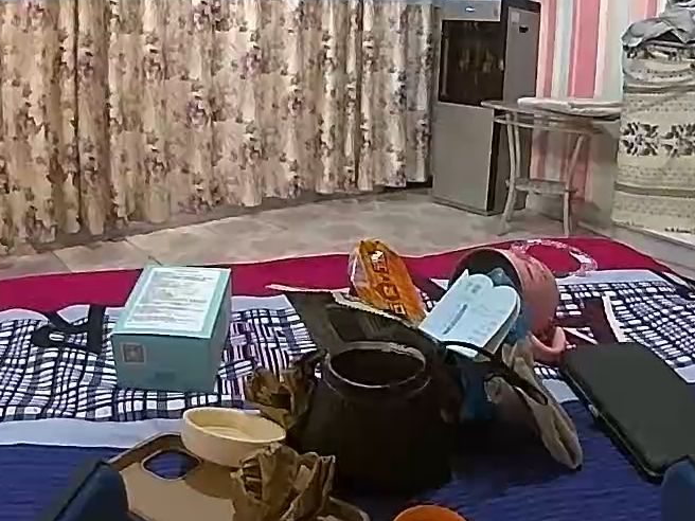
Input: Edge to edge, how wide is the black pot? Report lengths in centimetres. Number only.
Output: 8.0
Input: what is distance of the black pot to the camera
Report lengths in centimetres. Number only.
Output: 33.7
